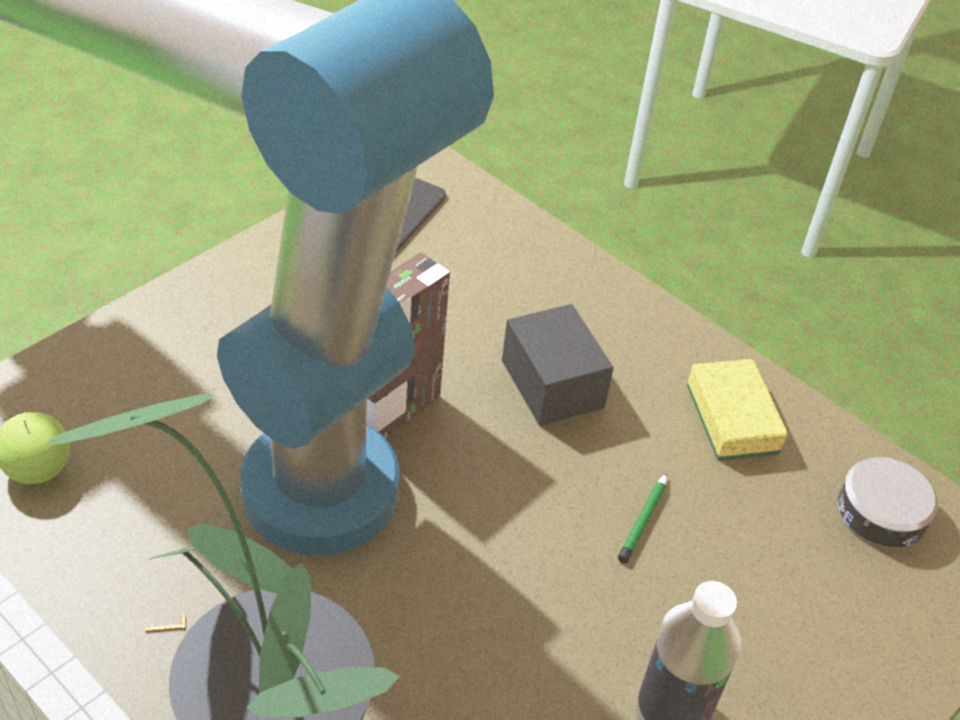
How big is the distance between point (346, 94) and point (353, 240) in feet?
0.470

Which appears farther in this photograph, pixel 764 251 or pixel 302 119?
pixel 764 251

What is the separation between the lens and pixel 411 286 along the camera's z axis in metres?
1.098

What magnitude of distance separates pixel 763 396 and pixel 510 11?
1952 mm

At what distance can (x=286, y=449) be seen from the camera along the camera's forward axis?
104.7 centimetres

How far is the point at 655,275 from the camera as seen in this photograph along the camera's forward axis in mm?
2359

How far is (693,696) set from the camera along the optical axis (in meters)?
0.939

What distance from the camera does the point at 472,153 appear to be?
101.42 inches

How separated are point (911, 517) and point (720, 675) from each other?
31.4 centimetres

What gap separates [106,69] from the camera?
105.60 inches

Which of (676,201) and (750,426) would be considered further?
(676,201)

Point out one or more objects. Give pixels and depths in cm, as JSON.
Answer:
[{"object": "sponge", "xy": [736, 410], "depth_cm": 121.1}, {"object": "can", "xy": [887, 502], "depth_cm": 114.3}]

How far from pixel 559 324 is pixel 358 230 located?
43.6 centimetres

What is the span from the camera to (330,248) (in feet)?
2.775

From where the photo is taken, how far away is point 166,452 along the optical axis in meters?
1.164

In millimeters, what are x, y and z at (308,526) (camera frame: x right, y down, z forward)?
(-148, 143, 1077)

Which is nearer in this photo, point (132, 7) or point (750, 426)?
point (132, 7)

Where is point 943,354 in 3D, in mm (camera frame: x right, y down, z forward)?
(841, -10, 2270)
